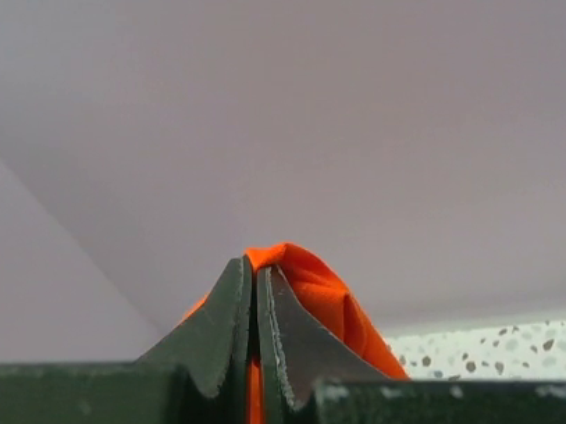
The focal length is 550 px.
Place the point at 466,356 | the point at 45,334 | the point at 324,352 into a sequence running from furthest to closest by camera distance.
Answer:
1. the point at 45,334
2. the point at 466,356
3. the point at 324,352

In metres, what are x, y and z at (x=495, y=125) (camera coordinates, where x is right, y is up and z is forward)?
(0.255, 0.104, 0.664)

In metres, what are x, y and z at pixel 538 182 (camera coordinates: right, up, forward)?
(0.322, 0.037, 0.700)

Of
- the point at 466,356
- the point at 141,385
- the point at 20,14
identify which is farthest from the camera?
the point at 466,356

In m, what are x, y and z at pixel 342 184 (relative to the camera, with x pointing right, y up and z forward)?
(0.085, 0.040, 0.789)

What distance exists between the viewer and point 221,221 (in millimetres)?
914

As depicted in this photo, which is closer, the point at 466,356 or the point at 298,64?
the point at 298,64

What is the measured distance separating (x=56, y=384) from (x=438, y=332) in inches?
36.65

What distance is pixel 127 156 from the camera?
2.875 feet

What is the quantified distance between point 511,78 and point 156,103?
0.471 meters

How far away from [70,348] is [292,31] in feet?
2.446

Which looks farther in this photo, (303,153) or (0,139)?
(0,139)

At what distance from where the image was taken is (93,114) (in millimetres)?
834

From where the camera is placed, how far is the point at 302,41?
66.0 cm

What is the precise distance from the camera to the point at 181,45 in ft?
2.323

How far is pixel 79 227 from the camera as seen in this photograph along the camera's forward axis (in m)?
1.046

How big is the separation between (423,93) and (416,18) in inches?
3.71

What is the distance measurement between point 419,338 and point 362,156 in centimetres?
34.6

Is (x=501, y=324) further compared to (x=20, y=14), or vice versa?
(x=501, y=324)

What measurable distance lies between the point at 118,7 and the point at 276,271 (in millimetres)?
668

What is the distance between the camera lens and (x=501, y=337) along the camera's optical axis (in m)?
0.833

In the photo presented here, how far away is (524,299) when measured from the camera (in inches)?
33.02

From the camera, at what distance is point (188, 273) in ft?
3.412
